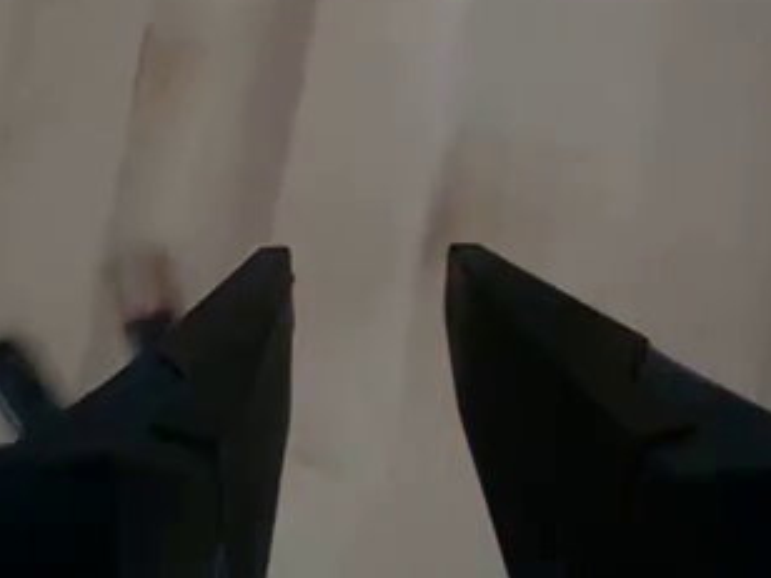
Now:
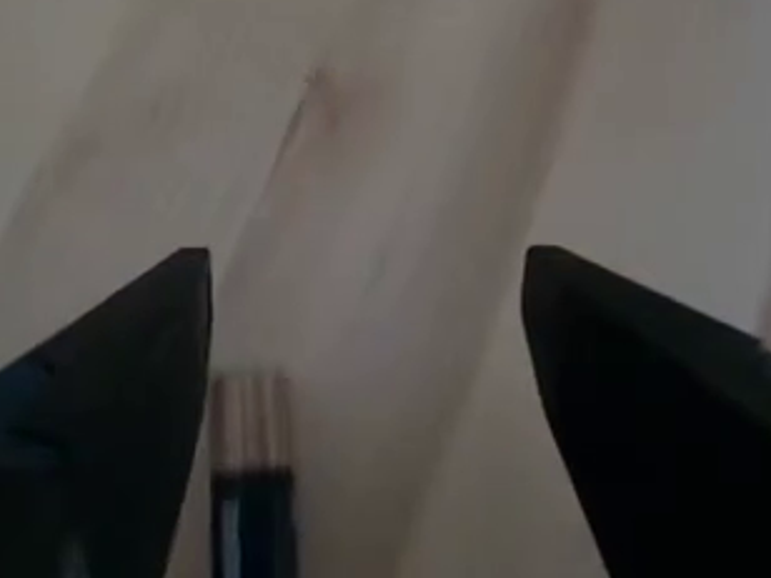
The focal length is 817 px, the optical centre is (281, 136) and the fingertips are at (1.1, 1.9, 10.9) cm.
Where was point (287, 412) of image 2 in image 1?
[163, 276]
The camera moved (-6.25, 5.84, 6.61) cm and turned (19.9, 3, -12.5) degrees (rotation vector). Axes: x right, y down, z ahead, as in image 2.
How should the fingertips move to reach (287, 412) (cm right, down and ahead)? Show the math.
Same point in image 1: (163, 276)
Lens distortion: small
With the camera's turn undone = (163, 276) rotated by (-19.9, -3, 12.5) degrees = (36, 561)
Parallax in x = 36 - 287 = -251 px
Pixels from centre = 36 - 281 = -245 px
Depth = (focal length * move right - pixels from centre * move ahead) / parallax = (817 * (-6.25) - (-245) * 6.61) / (-251) = (-5106.25 - (-1619.45)) / (-251) = -3486.8 / (-251) = 13.9 cm
Right of the camera = (x - centre x) * depth / focal length = (287 - 281) * 13.9 / 817 = 0.1 cm
Down from the camera = (y - centre y) * depth / focal length = (412 - 136) * 13.9 / 817 = 4.7 cm
From the fingertips = (right, down, depth) - fingertips = (0.1, 4.7, 13.9) - (1.1, 1.9, 10.9) = (-1.0, 2.8, 3.0) cm
Between the fingers? no
